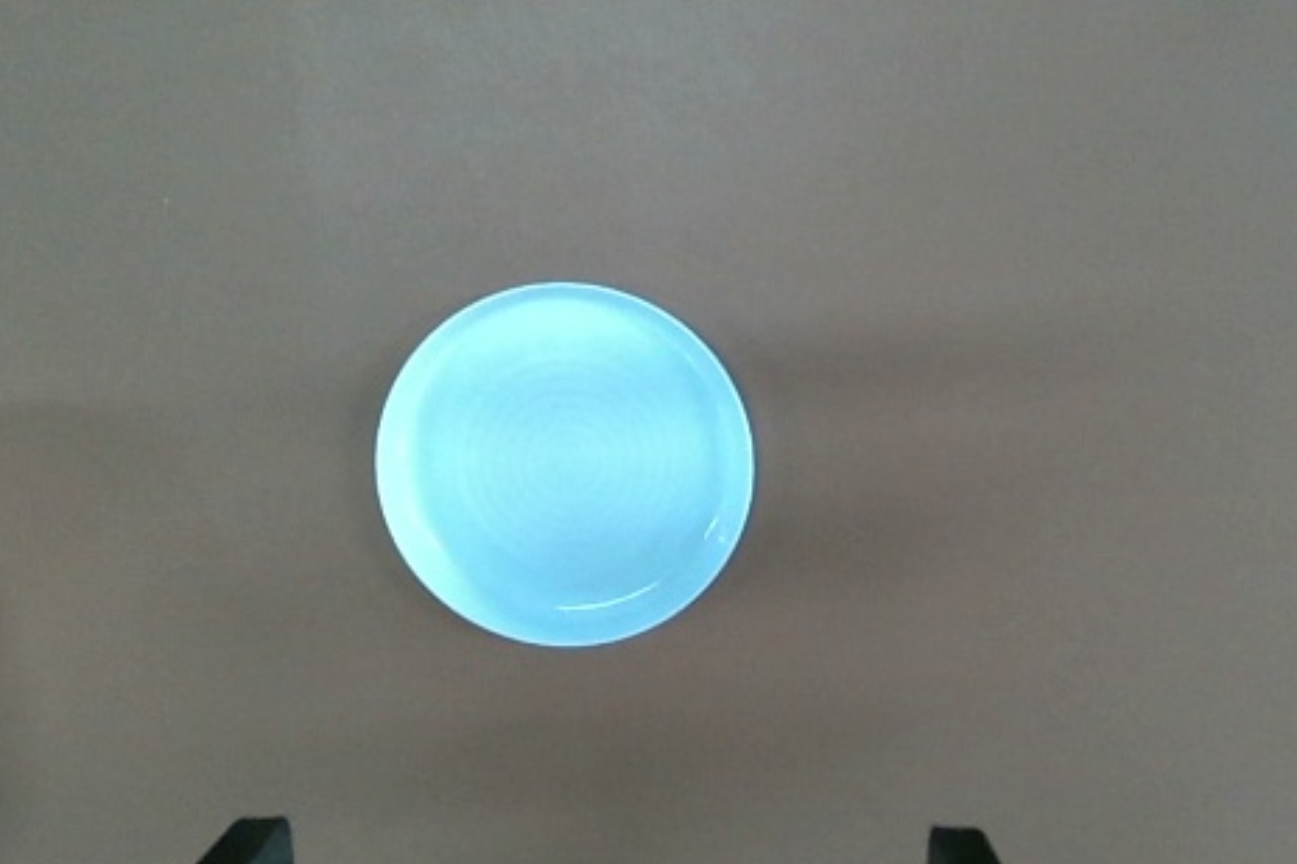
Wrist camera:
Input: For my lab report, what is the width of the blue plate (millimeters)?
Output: 186mm or so.
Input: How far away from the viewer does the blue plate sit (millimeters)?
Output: Its depth is about 545mm.
